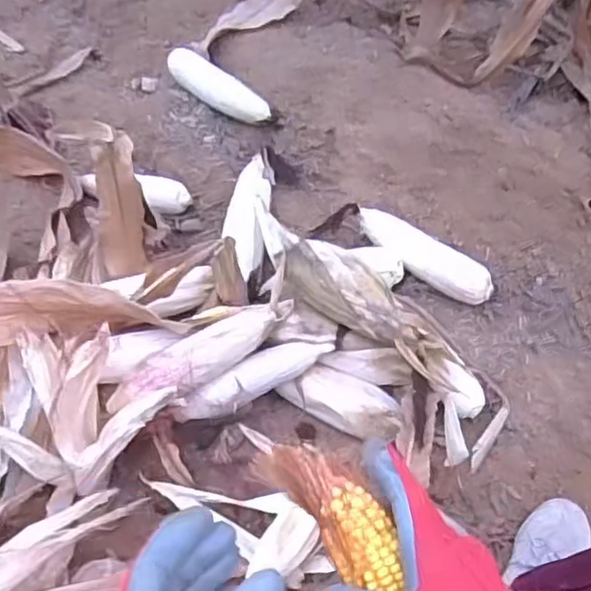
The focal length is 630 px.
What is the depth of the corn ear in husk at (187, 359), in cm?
74.3
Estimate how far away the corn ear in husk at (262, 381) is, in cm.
77.3
